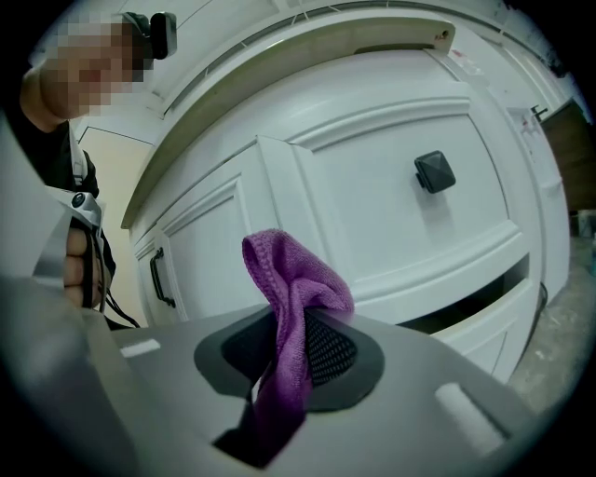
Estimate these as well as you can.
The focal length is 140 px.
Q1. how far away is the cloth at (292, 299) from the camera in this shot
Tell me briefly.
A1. Depth: 7.8 cm.

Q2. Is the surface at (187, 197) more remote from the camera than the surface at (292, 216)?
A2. yes

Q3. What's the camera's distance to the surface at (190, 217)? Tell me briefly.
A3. About 19.0 cm.

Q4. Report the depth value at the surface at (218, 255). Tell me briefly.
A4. The camera is 17.2 cm from the surface at (218, 255).

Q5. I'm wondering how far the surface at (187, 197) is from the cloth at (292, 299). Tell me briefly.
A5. ~23.0 cm

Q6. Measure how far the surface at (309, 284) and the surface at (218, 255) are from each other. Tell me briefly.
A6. About 14.2 cm, straight-line.

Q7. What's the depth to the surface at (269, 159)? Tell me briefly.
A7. Somewhere near 12.8 cm.

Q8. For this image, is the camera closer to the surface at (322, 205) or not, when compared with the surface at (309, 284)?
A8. no

